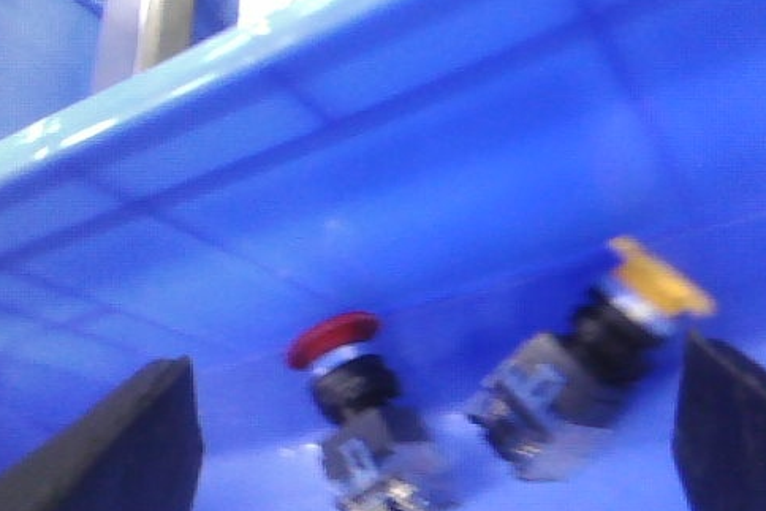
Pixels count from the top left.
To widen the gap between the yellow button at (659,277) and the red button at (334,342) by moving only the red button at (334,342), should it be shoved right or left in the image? left
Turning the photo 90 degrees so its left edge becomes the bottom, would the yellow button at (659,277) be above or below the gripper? above
